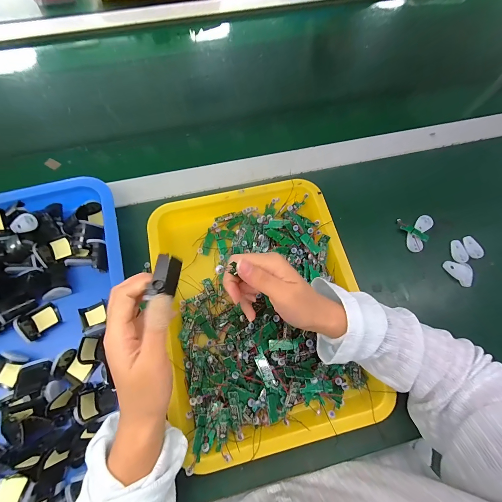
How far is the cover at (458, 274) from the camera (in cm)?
37.6
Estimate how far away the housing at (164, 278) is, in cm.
22.6
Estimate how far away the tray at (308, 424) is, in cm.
34.0
